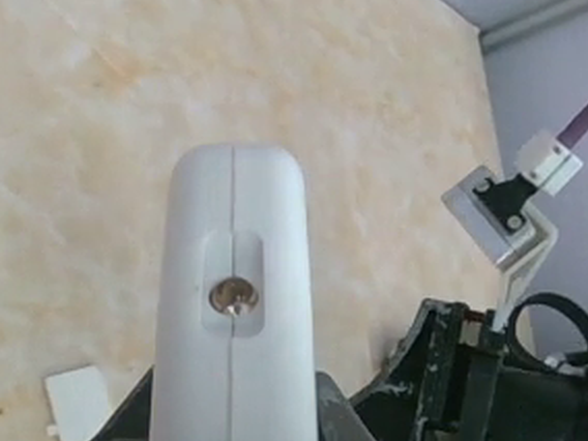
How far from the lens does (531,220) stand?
1.220ft

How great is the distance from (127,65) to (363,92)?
10.86 inches

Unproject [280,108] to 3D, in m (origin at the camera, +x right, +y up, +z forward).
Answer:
(-0.011, 0.079, 0.647)

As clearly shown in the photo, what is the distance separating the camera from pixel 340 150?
0.70 meters

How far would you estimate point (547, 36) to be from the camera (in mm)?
1039

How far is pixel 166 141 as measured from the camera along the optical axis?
0.53 m

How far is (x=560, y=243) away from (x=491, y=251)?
2.077 ft

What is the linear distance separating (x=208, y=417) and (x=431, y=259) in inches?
27.16

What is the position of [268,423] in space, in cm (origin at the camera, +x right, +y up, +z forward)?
(-0.3, -2.1, 9.1)

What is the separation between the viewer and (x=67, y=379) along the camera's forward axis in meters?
0.42

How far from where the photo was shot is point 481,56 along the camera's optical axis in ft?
3.28

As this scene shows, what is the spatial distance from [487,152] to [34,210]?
0.60m

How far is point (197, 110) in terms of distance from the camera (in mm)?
567

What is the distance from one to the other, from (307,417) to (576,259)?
2.991 feet

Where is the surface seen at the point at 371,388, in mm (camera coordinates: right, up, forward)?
(31, -68, 362)

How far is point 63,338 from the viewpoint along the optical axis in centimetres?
42.8

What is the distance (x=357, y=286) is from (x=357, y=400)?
29.9cm

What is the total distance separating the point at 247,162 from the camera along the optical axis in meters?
0.11
